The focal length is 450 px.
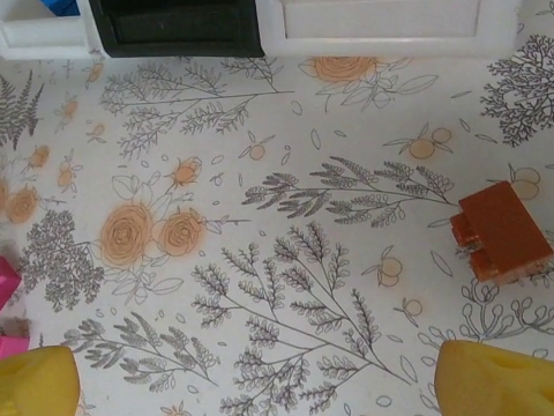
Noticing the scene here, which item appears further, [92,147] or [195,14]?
[92,147]

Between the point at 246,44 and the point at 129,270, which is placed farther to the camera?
the point at 129,270

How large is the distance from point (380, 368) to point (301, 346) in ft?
0.121

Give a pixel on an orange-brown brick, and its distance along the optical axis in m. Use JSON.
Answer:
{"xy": [500, 230], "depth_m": 0.171}

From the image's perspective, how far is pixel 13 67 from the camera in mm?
387

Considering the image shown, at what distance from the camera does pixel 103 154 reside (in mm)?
308

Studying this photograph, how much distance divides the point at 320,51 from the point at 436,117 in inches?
2.63

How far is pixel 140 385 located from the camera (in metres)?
0.241

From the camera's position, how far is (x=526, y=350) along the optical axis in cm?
18.3

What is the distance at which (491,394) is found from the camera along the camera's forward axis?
0.255 ft

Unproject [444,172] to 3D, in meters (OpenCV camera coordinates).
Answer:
(0.079, -0.017, 0.216)

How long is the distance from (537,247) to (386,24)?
4.58 inches

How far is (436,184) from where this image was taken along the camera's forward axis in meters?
0.216

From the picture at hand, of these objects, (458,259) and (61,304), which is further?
(61,304)

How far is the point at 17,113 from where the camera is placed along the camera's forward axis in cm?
36.1

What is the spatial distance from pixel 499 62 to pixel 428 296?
119 mm

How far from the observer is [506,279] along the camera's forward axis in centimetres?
18.1

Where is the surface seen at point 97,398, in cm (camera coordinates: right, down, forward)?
(-10.1, 10.6, 24.9)
